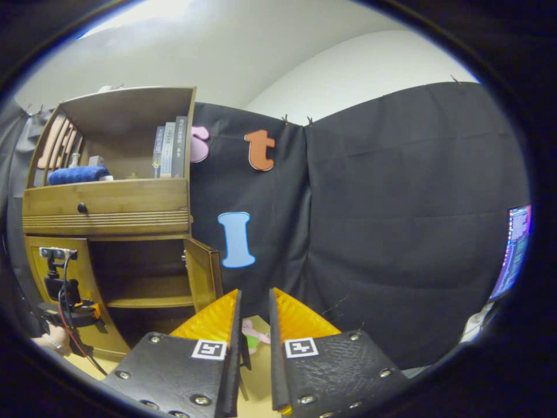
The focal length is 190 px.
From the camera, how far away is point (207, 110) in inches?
38.78

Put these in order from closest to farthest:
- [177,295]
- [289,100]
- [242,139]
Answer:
[177,295], [242,139], [289,100]

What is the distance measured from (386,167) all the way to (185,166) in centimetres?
81.3

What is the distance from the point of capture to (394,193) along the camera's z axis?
707 mm

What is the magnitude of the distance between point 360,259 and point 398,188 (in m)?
0.404

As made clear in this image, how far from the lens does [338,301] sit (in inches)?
33.40

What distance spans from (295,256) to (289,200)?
1.220 feet

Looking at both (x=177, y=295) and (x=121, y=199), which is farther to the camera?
(x=177, y=295)

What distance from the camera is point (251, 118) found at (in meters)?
1.114

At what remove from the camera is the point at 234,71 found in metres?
1.668

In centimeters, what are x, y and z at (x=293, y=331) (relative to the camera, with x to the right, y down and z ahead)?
(1.1, 7.5, 8.1)

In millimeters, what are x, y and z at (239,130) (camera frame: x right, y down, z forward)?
(-223, -546, 1042)

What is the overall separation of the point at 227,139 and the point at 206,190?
1.253 feet

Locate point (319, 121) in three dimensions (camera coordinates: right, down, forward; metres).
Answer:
(0.295, -0.673, 1.130)

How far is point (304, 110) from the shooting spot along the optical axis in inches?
56.05

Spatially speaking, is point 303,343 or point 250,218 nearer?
point 303,343

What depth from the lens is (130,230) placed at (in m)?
0.331

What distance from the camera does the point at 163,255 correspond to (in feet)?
2.110

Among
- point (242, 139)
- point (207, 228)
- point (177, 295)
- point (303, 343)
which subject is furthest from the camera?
point (242, 139)

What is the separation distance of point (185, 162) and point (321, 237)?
2.670 ft

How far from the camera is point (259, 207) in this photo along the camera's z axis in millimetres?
981

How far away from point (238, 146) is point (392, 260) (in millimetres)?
1028

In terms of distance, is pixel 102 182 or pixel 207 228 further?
pixel 207 228
